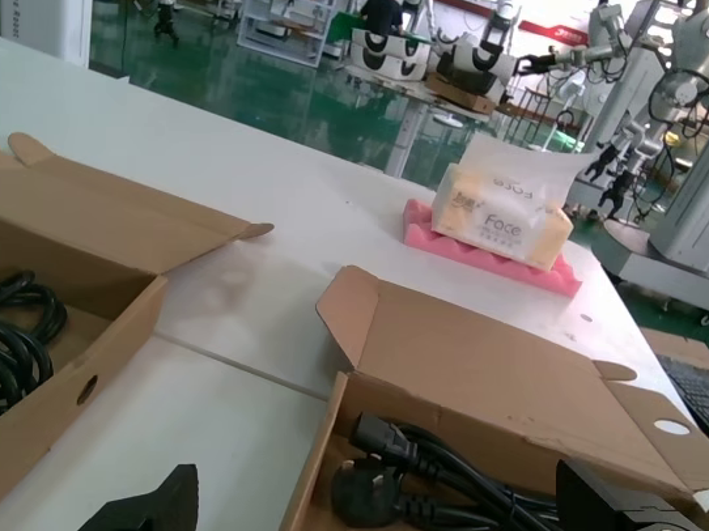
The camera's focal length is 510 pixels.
With pixel columns counted from the left edge, is the centre column minus the box at (97, 234)'s column positive or negative? -> positive
Suppose the image is mirrored across its horizontal midline. Is the box at (97, 234) then left or right of centre? -> left
